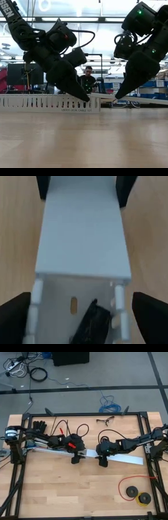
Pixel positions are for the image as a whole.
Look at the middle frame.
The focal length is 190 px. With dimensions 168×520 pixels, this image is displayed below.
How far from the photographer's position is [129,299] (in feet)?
0.459

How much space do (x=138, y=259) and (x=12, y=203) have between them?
127 millimetres

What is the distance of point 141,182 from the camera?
0.691 ft

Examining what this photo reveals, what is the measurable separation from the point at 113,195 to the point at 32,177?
10.8 centimetres

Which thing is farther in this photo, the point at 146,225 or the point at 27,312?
the point at 146,225

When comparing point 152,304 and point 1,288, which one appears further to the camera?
point 1,288

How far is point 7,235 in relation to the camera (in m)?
0.156

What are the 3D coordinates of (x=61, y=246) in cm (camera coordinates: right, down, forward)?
(-1.3, -0.7, 10.0)

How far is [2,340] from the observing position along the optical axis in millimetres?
65

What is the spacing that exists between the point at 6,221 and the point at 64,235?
8.6 centimetres

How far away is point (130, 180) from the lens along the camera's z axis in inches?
4.86

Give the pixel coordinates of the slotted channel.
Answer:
(80,305)

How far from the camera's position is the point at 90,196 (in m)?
0.127

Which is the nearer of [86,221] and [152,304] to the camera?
[152,304]

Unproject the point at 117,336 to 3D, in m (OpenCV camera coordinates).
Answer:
(0.016, 0.036, 0.089)

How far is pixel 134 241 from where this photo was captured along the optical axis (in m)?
0.168

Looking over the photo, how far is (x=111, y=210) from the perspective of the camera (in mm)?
122

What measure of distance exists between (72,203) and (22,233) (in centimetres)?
6.2
